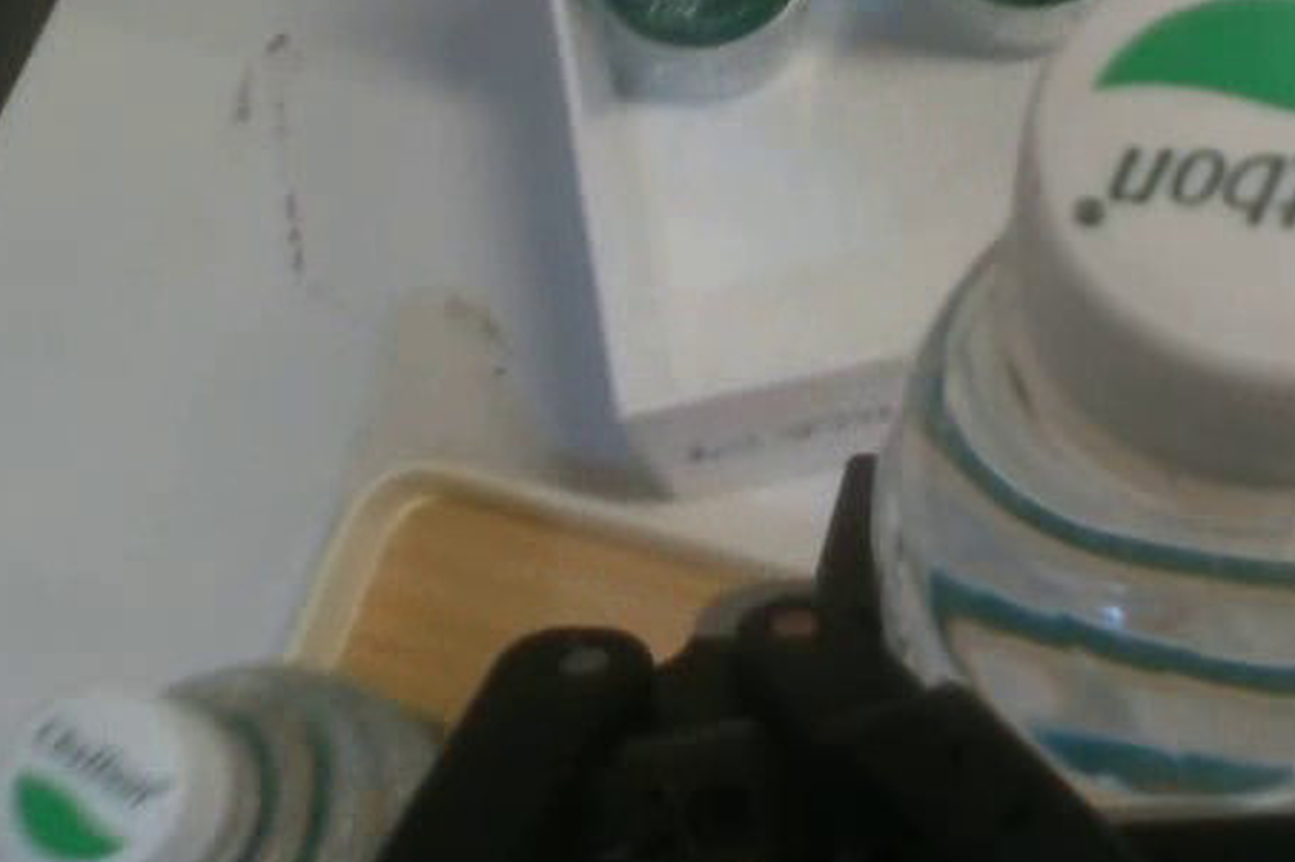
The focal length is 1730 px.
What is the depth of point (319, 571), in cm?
46.0
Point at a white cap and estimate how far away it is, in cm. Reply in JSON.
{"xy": [118, 783], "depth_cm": 26.9}
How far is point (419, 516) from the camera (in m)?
0.473
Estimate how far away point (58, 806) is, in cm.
26.8
